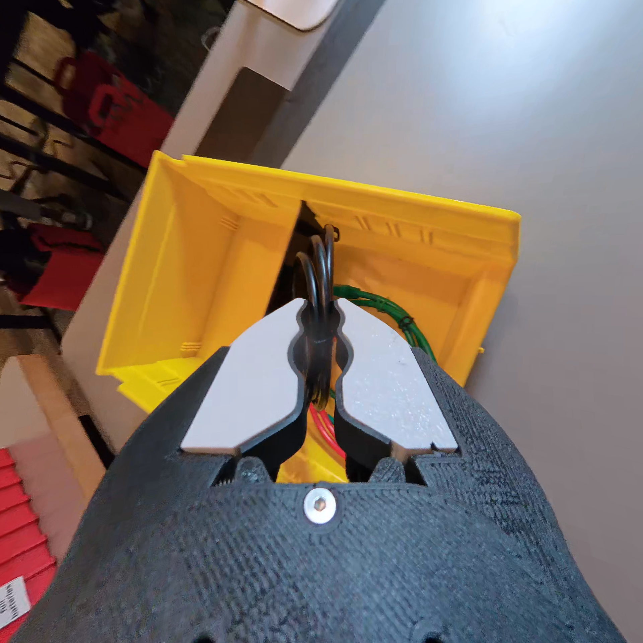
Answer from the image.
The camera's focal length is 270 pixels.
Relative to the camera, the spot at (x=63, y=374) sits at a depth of 0.46 m.
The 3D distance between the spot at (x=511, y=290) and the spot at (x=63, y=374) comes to 0.65 m.
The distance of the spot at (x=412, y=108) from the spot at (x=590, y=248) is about 0.19 m.
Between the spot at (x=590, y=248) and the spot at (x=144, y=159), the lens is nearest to the spot at (x=590, y=248).
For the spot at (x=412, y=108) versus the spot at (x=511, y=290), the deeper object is the spot at (x=412, y=108).
